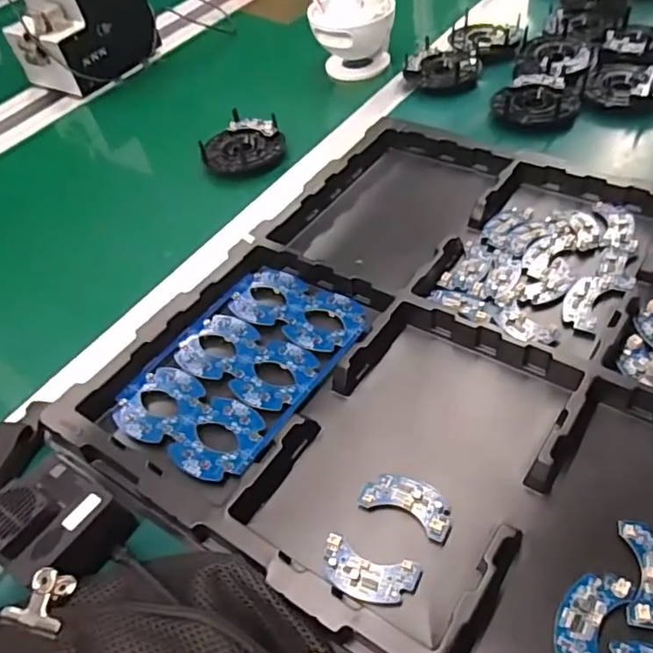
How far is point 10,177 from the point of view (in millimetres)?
906

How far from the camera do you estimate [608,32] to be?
2.469 feet

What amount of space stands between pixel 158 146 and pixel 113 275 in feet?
0.786

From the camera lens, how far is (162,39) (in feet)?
3.199

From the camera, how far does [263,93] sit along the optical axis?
1.079m

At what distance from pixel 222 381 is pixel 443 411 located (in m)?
0.185

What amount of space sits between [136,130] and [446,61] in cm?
51.7

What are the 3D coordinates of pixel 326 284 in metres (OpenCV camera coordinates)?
(0.002, -0.037, 0.531)

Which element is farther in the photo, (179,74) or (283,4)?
(283,4)

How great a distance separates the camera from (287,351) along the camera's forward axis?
1.567ft

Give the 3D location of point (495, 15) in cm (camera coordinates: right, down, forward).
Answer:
(30.2, -54.3, 102.8)

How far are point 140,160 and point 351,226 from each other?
1.794ft

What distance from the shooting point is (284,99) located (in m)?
1.096

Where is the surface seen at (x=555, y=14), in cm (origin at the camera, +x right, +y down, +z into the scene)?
(33.1, -44.1, 82.5)

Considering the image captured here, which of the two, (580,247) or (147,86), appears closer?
(580,247)

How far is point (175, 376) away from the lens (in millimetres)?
479

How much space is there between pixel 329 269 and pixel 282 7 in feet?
2.624

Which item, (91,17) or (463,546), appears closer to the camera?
(463,546)

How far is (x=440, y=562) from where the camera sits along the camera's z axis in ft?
1.117

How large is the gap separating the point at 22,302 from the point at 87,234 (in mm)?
155

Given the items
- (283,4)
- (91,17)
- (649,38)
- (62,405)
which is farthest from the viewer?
(283,4)

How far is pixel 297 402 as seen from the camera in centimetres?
43.8

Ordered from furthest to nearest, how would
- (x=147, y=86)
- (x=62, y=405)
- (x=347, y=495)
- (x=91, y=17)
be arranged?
(x=147, y=86), (x=91, y=17), (x=62, y=405), (x=347, y=495)
